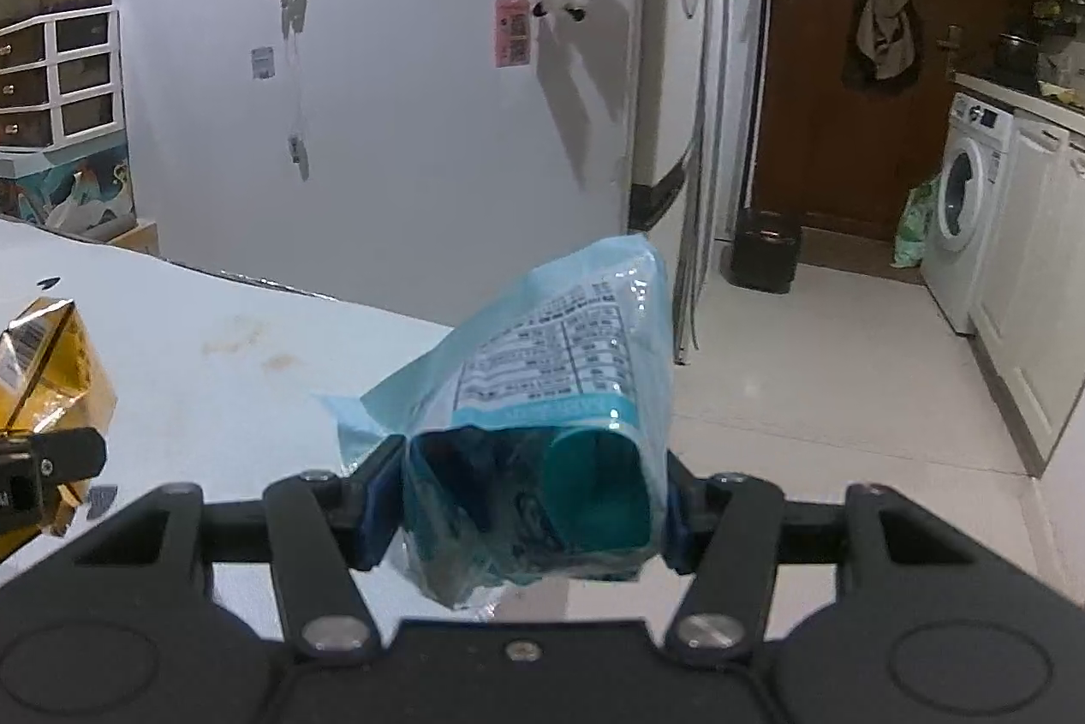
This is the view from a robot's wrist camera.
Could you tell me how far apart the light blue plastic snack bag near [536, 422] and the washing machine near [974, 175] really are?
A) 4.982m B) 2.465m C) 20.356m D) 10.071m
B) 2.465m
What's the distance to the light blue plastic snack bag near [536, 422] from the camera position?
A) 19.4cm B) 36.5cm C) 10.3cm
C) 10.3cm
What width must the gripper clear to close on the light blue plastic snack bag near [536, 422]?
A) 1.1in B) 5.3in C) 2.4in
C) 2.4in
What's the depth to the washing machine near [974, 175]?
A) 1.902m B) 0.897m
A) 1.902m
